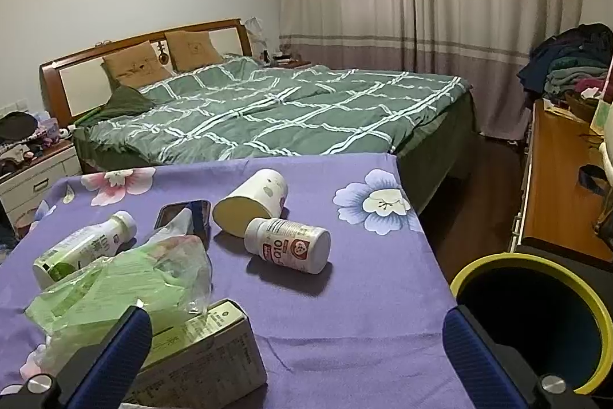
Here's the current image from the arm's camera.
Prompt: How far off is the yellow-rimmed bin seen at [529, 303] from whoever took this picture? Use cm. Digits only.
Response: 41.9

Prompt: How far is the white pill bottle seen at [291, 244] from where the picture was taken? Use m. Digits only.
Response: 0.350

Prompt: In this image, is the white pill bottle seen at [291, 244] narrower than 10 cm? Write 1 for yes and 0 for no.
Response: 1

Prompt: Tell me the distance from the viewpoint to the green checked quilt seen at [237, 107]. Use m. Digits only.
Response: 1.655

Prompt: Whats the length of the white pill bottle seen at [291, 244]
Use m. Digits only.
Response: 0.093

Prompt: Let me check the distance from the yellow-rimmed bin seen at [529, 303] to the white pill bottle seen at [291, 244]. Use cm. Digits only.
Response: 36.7

